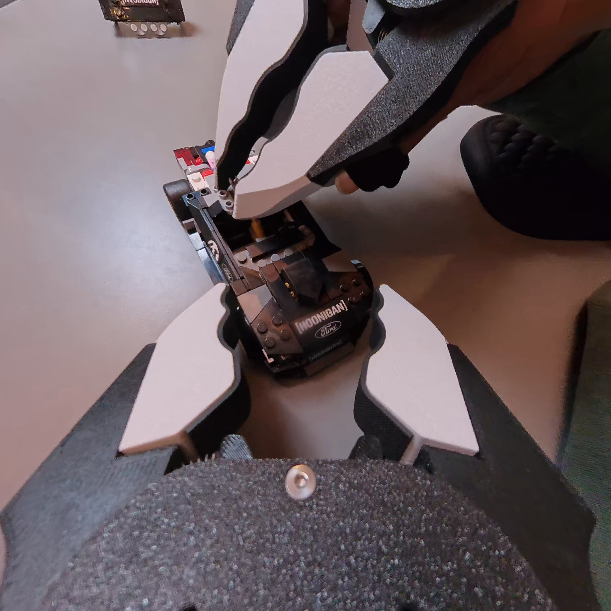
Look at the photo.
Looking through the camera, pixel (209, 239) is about 0.14 m away.
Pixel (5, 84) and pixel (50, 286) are 0.18 m apart.
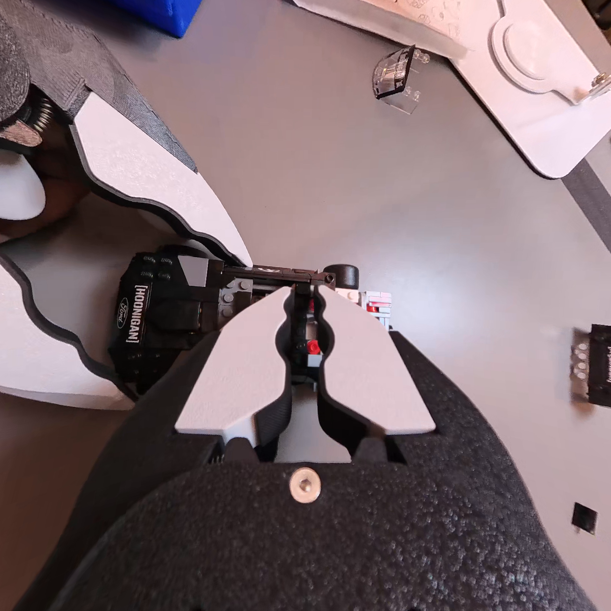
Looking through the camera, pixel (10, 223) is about 0.12 m away.
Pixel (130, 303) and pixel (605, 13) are 2.99 m apart.
